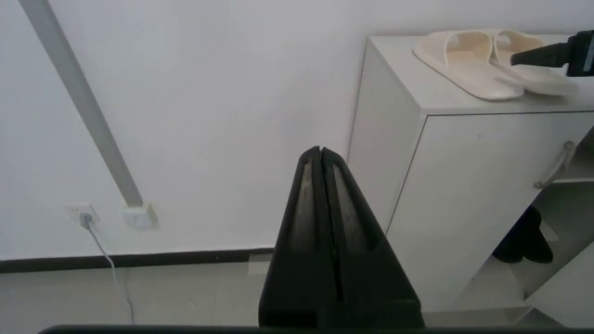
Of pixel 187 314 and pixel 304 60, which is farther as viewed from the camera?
pixel 187 314

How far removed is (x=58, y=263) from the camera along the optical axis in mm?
1015

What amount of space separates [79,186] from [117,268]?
38.9 centimetres

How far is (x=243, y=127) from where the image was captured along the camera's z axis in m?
0.740

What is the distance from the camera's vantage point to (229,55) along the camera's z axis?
628mm

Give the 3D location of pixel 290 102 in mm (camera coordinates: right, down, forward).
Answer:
(-11, -160, 710)

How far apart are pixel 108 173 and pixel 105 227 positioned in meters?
0.242

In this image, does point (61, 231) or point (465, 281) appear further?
point (61, 231)

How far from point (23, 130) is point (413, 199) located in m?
0.862

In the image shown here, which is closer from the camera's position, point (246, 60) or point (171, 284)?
point (246, 60)

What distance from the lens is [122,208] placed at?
2.830 feet

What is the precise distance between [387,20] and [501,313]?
0.988 meters

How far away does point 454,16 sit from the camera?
62.0cm

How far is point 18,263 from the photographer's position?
99.7 centimetres

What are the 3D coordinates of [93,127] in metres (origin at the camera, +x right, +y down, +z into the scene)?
(-0.463, -0.099, 0.685)

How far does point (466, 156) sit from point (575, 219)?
541mm

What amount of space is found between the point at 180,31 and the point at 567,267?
1.063m

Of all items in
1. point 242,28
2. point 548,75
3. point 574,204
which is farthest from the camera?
point 574,204

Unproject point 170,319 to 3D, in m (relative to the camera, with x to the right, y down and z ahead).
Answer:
(-0.396, 0.476, 0.949)

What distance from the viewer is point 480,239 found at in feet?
2.053

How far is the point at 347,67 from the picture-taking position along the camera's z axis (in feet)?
2.178

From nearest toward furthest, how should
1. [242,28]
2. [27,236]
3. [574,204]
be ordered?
1. [242,28]
2. [574,204]
3. [27,236]

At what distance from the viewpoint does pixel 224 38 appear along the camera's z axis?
60.6 cm
